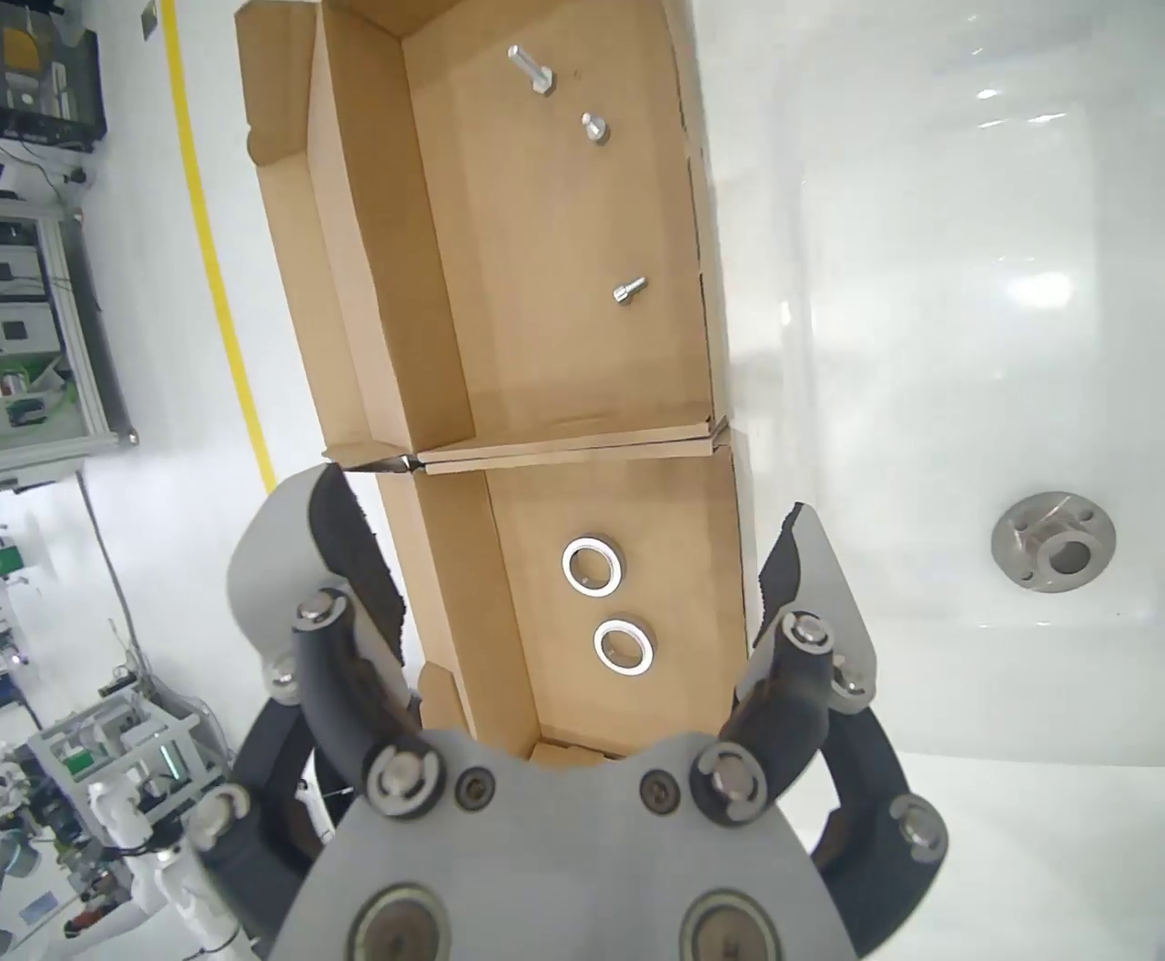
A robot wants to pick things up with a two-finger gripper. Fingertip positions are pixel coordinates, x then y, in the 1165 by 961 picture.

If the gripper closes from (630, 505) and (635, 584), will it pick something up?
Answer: No

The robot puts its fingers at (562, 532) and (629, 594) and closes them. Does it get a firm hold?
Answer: Yes

